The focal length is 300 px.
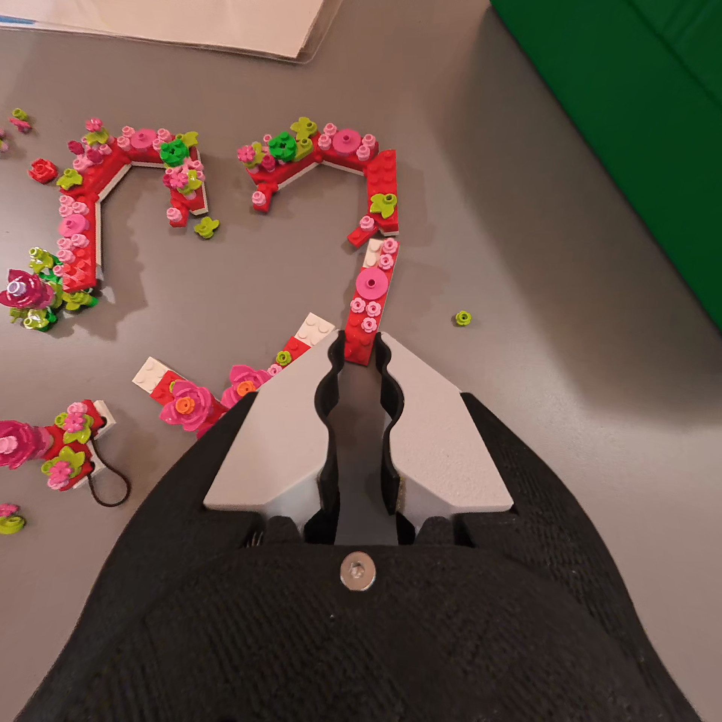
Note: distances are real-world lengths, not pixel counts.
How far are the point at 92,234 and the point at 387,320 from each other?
0.18 m

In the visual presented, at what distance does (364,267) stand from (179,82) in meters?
0.20

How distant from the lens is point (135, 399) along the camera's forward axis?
165 mm

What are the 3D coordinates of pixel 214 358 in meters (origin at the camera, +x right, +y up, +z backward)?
(-0.080, 0.002, -0.166)

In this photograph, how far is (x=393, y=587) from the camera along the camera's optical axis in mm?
48

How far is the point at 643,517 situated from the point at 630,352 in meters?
0.07

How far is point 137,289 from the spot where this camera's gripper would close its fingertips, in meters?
0.14

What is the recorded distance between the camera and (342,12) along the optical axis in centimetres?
20.7

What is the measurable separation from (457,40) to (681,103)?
0.14m

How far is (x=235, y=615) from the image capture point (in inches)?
1.78

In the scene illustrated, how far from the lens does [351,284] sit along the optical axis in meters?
0.17

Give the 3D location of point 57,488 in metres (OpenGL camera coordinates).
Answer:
(-0.145, -0.061, -0.145)

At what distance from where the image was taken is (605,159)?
16.0 centimetres

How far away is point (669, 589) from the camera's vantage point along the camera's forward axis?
0.12m

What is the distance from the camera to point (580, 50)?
149mm

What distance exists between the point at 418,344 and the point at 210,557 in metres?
0.12

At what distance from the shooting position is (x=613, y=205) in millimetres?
161

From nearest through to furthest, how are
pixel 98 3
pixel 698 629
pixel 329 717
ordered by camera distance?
pixel 329 717 → pixel 698 629 → pixel 98 3

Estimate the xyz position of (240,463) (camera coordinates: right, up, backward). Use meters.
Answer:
(-0.029, -0.025, -0.073)

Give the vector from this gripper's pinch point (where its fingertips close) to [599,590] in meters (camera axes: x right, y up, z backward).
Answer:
(0.040, -0.052, 0.102)

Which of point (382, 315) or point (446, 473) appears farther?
point (382, 315)

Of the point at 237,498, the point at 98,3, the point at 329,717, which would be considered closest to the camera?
the point at 329,717

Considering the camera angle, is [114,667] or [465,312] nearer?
[114,667]

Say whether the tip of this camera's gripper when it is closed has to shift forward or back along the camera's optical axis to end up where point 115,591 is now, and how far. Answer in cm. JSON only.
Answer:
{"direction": "back", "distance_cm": 10.2}

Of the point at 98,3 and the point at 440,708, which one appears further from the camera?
the point at 98,3

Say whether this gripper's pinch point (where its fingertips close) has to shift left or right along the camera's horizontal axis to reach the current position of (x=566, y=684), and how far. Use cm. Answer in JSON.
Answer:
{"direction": "right", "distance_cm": 2.7}

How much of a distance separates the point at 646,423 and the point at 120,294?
284mm
